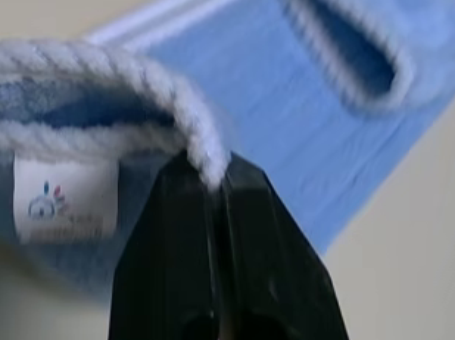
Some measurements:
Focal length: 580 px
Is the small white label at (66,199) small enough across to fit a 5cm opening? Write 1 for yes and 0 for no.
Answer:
1
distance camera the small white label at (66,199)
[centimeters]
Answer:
Approximately 12.6cm.
